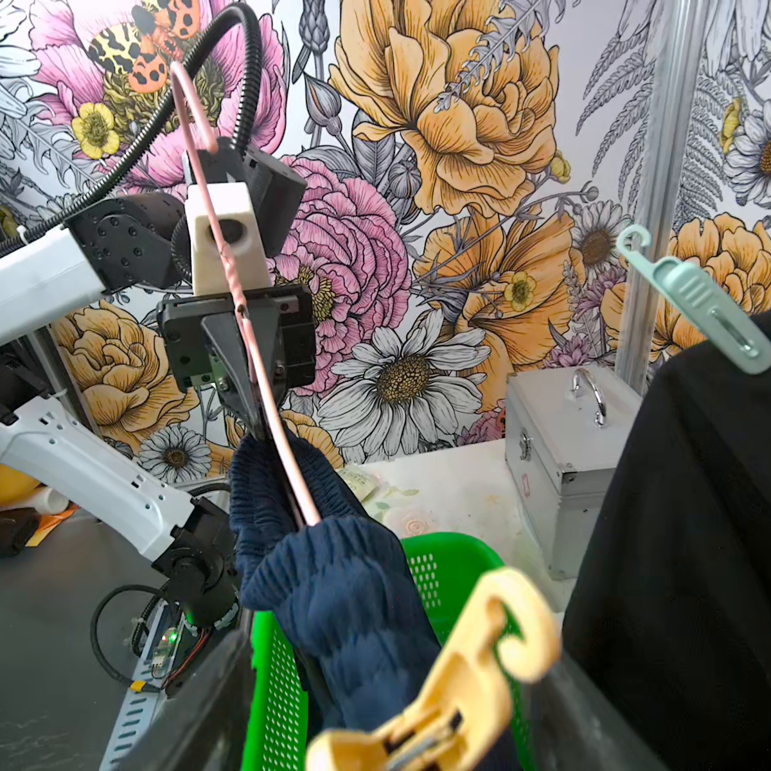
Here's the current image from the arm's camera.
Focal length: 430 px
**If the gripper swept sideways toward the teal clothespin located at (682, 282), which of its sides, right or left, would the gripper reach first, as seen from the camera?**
left

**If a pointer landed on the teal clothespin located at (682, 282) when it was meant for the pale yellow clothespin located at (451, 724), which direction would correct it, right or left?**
left

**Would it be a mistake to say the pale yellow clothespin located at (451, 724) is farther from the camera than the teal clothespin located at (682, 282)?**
yes

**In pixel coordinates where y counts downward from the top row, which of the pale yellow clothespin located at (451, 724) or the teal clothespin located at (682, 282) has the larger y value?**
the pale yellow clothespin

